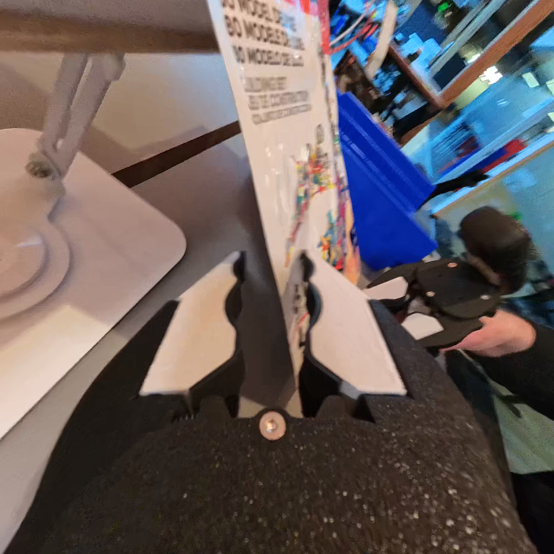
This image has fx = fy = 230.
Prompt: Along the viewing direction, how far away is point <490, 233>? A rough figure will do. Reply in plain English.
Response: In camera coordinates, point <490, 233> has a depth of 17 cm.

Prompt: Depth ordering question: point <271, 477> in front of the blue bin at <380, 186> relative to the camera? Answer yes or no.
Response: Yes

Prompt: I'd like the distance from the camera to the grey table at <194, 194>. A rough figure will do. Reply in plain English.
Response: Along the camera's viewing axis, the grey table at <194, 194> is 27 cm out.

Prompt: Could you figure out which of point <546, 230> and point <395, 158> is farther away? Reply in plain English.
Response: Between point <395, 158> and point <546, 230>, the one that lies farther from the camera is point <546, 230>.

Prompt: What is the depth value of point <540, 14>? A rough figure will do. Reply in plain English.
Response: The range from the camera to point <540, 14> is 227 cm.

